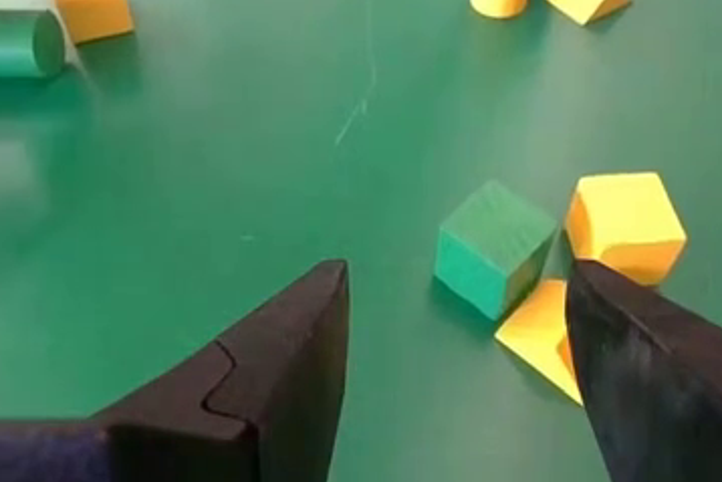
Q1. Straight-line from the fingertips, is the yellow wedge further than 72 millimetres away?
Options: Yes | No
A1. Yes

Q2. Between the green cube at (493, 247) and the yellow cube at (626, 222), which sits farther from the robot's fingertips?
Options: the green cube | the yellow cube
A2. the yellow cube

